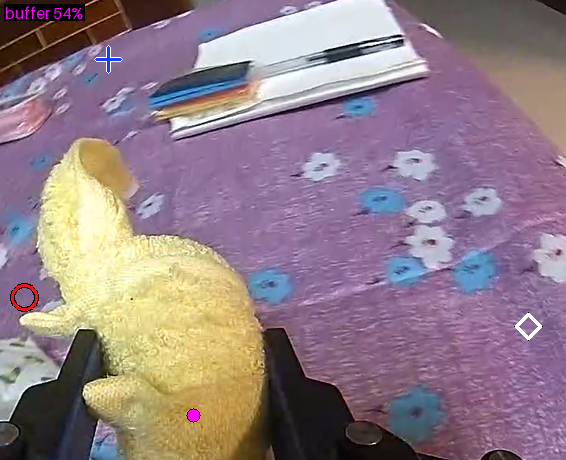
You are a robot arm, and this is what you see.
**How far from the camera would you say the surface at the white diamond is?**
about 18.1 cm

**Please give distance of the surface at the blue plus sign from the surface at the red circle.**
about 34.0 cm

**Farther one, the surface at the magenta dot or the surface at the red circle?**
the surface at the red circle

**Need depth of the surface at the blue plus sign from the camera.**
about 50.4 cm

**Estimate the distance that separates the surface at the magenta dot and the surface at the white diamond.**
about 14.7 cm

